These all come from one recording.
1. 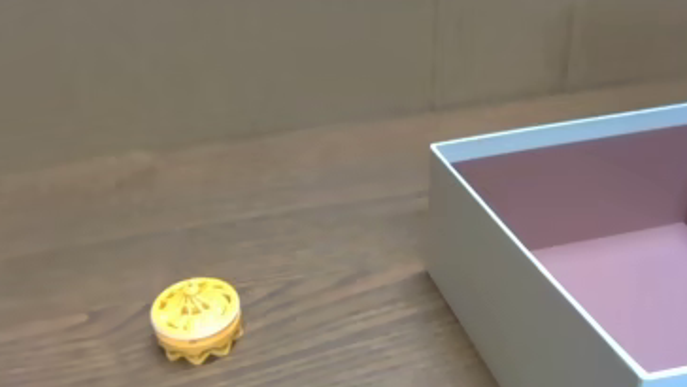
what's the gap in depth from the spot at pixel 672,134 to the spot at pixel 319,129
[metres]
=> 0.215m
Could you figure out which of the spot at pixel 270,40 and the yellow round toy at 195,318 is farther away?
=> The spot at pixel 270,40
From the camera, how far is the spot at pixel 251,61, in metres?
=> 0.572m
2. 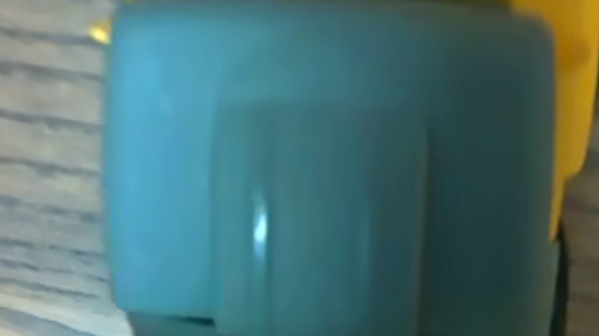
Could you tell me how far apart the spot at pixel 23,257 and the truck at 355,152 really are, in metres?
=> 0.104m
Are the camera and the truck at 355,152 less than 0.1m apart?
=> Yes
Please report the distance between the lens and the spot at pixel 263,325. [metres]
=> 0.067m
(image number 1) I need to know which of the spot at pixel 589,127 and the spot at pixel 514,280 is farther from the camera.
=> The spot at pixel 589,127
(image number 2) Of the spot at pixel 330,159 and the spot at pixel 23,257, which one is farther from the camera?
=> The spot at pixel 23,257
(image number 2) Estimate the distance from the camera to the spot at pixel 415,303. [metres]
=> 0.066m
